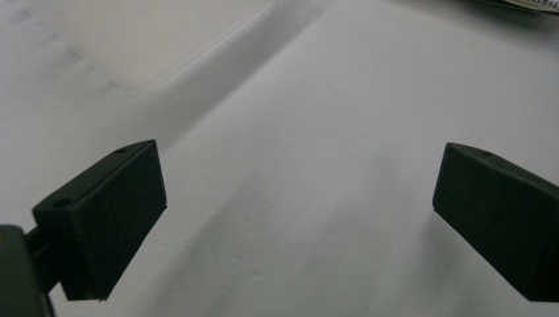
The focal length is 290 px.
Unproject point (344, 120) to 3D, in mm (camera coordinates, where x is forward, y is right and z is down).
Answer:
(142, 32, -19)

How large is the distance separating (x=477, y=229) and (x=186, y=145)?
4.77 inches

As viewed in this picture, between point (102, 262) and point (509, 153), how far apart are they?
157 millimetres

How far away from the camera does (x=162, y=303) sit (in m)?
0.11

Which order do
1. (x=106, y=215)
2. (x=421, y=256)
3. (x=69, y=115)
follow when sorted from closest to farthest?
(x=106, y=215), (x=421, y=256), (x=69, y=115)

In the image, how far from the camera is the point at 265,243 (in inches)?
4.50

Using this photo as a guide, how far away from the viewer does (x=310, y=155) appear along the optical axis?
13.4cm

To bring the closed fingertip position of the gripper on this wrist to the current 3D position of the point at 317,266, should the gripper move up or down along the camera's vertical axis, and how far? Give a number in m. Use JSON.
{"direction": "down", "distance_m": 0.039}

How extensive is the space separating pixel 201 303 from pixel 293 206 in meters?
0.05

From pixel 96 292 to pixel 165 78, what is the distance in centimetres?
13.1

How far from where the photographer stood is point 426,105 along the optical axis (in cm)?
14.3

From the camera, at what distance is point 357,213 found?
0.12m

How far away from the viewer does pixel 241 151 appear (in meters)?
0.14

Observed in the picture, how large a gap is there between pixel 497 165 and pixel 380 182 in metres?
0.06

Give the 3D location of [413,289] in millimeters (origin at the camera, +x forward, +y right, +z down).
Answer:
(102, 48, 47)

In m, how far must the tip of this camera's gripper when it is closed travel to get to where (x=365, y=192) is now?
0.03

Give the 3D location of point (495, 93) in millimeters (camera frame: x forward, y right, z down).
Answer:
(144, 109, -33)

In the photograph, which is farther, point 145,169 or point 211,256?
point 211,256

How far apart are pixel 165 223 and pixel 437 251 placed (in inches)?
4.31

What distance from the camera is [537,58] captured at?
0.15 metres

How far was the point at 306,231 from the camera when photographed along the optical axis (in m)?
0.12

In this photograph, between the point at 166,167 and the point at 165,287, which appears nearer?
the point at 165,287

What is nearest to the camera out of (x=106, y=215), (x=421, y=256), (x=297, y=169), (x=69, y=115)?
(x=106, y=215)

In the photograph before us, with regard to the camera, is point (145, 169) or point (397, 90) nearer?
point (145, 169)

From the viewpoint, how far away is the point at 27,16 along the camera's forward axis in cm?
21.3

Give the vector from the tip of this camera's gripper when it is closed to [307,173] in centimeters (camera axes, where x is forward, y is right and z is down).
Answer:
(1.7, 0.3, 0.5)

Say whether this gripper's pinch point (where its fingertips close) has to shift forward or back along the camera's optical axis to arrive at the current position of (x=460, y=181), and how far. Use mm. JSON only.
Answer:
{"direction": "back", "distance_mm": 38}
